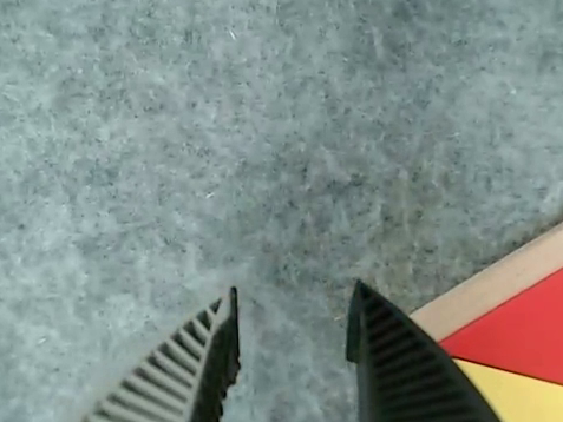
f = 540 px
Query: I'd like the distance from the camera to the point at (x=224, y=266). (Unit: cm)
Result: 15.2cm.
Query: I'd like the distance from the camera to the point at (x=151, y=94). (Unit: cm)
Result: 15.4cm.
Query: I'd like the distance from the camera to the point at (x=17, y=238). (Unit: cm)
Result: 14.7cm.
